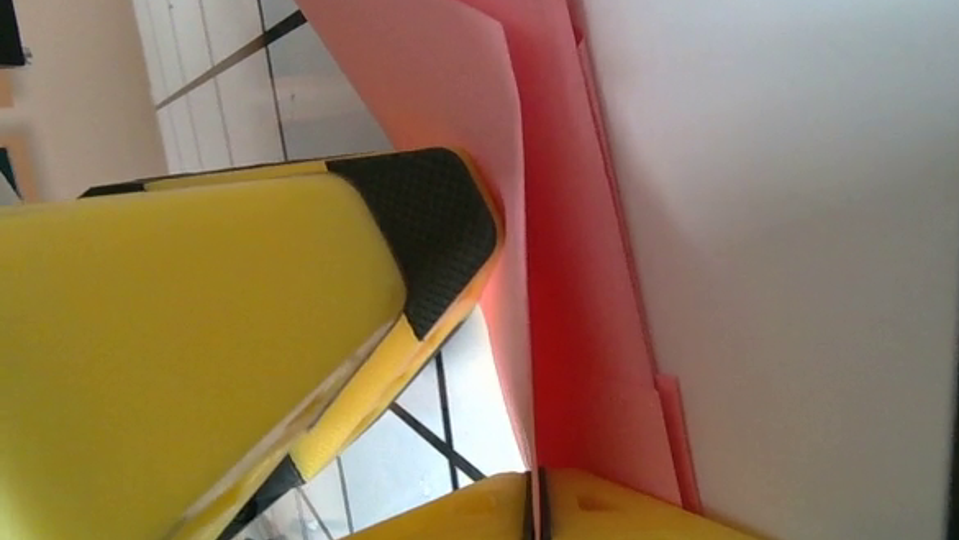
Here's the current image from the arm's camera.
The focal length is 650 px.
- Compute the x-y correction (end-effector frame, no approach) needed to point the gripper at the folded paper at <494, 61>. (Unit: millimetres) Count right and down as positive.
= [-6, -59]
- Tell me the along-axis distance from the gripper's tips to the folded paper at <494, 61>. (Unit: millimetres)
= 14
